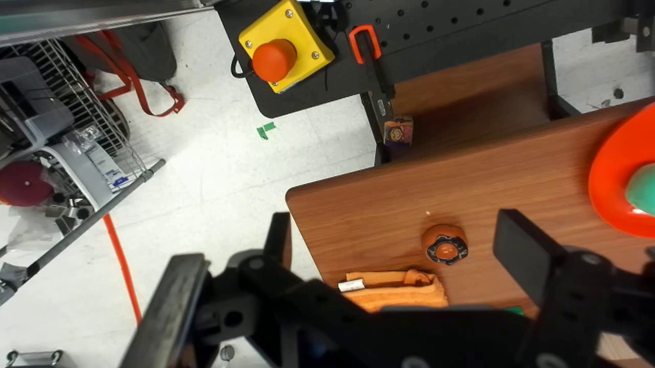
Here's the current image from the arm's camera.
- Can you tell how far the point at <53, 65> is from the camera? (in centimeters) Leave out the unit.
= 126.7
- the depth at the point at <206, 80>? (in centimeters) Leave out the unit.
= 132.4
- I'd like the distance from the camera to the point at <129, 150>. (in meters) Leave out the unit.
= 1.448
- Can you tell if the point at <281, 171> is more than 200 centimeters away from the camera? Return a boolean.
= false
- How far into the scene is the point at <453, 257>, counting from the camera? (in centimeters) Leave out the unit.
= 51.6
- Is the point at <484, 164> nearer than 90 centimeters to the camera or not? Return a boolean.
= true
